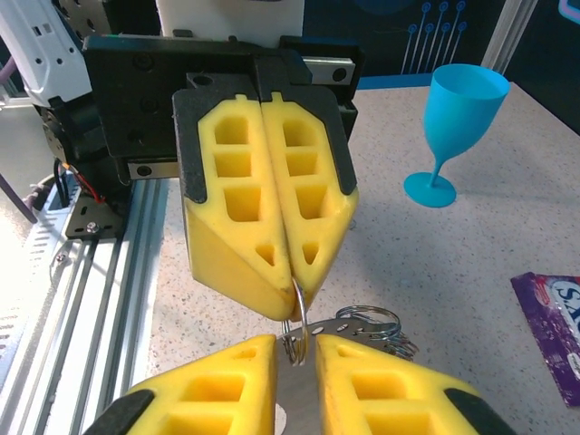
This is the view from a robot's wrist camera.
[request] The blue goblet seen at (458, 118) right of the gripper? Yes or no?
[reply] Yes
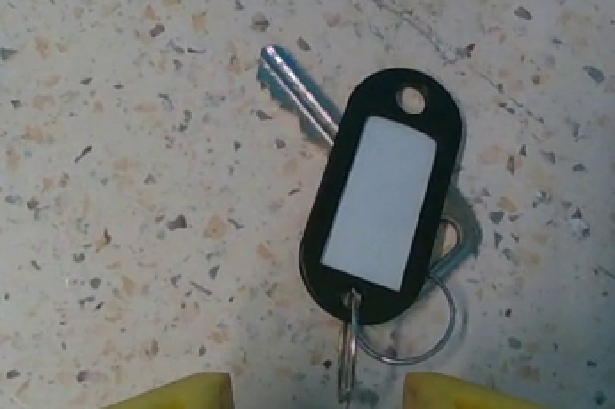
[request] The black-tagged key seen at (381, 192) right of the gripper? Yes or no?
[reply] Yes
